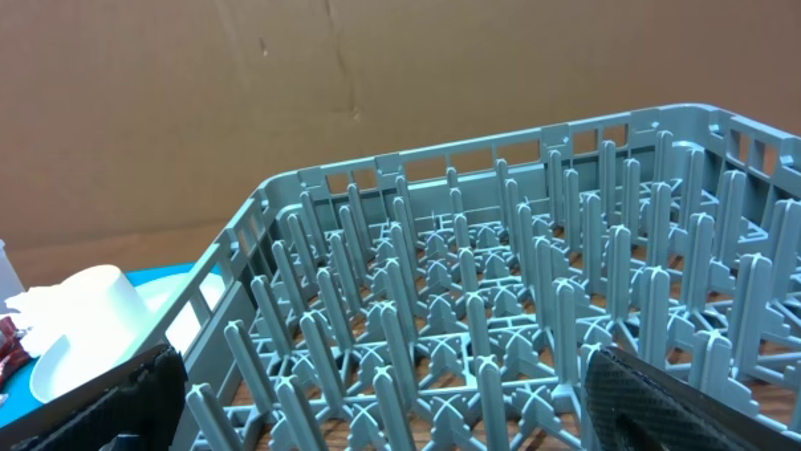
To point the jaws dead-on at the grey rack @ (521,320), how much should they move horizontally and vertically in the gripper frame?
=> right 10.7 cm; down 14.8 cm
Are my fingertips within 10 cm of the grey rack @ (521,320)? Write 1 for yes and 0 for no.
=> 0
